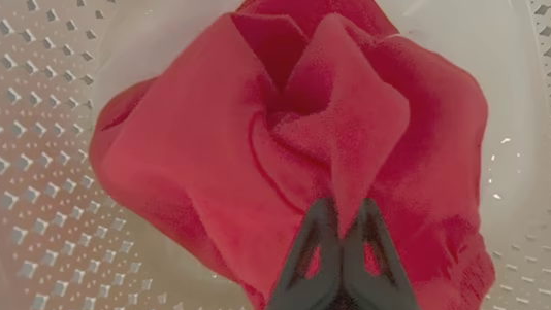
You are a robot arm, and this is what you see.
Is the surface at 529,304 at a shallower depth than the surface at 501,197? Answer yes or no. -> Yes.
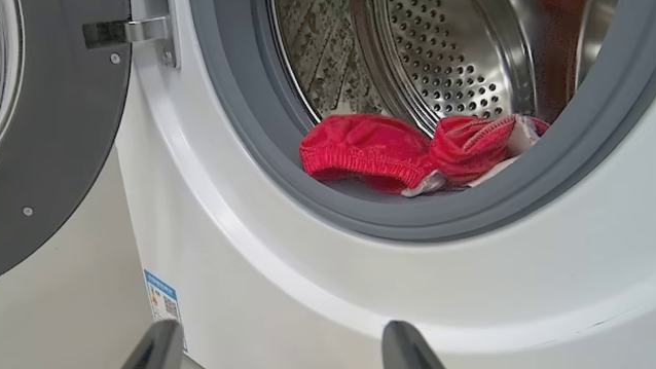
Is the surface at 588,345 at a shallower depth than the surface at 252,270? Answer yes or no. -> Yes.
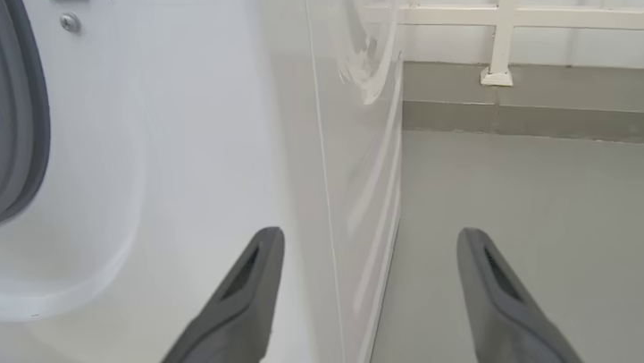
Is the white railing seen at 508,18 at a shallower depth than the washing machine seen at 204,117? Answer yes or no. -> No.
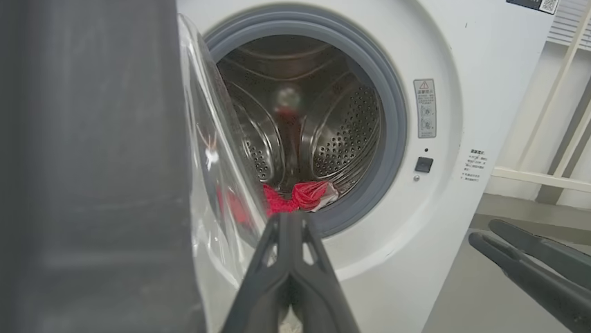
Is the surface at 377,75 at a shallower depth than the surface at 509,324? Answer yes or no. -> Yes.
